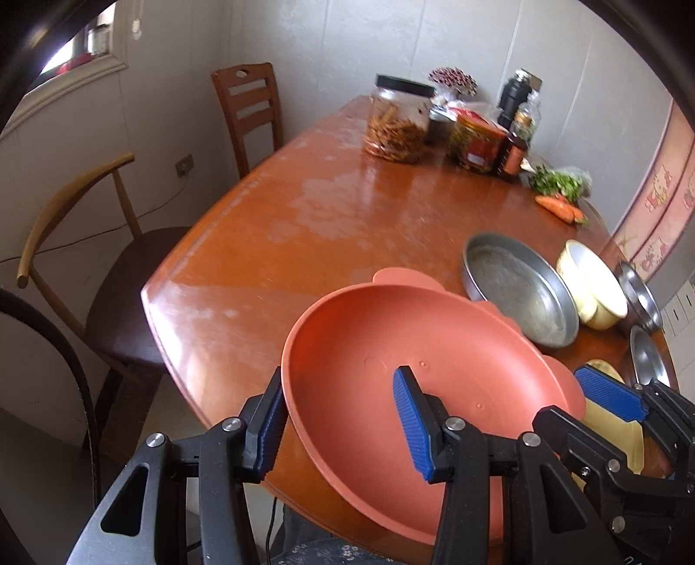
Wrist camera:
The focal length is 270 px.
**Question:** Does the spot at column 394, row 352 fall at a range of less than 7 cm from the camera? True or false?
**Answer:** False.

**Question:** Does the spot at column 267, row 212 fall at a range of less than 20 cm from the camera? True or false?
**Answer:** False.

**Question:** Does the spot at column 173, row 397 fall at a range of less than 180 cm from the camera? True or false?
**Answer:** True.

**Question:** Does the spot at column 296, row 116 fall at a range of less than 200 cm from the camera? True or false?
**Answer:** True.

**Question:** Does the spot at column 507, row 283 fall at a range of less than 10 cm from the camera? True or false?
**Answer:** False.

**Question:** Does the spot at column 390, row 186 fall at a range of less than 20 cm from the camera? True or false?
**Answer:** False.

